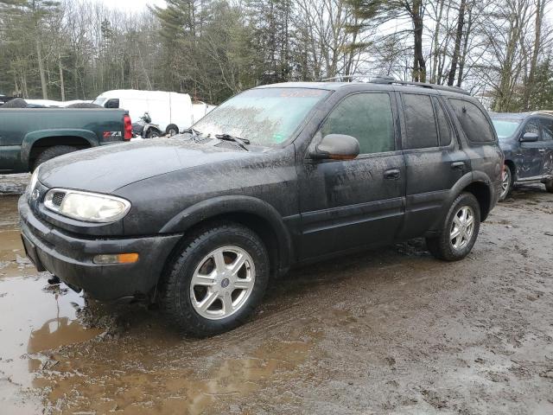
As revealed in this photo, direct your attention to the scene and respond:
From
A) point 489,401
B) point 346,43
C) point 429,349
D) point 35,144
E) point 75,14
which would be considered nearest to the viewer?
point 489,401

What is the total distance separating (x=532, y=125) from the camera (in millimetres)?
9008

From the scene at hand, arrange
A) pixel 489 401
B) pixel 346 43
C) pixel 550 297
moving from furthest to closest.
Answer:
pixel 346 43 → pixel 550 297 → pixel 489 401

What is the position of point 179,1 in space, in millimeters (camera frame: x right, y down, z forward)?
(-8748, -18546, 40094)

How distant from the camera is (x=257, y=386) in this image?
2.54m

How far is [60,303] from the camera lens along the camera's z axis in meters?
3.44

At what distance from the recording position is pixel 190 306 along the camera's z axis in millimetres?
2834

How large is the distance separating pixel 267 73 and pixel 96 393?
29533mm

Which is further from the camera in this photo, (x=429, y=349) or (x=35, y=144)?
(x=35, y=144)

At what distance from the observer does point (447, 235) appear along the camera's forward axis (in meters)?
4.53

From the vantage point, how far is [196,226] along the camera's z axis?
9.35 feet

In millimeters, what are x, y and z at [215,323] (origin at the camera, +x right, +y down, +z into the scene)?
(-408, 777, 2980)

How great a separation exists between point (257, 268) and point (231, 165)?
740 mm

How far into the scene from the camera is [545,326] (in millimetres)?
3434

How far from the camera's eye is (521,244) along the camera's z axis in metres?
5.65

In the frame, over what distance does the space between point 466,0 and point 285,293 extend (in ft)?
61.5

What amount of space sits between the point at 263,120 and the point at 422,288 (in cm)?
208

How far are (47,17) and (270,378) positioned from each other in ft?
138

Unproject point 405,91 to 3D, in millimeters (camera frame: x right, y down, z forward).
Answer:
(1196, -1076, 4125)

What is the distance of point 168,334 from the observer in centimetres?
305

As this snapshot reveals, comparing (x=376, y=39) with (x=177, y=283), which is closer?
(x=177, y=283)

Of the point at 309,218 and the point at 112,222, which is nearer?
the point at 112,222

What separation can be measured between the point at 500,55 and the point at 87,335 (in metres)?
21.5
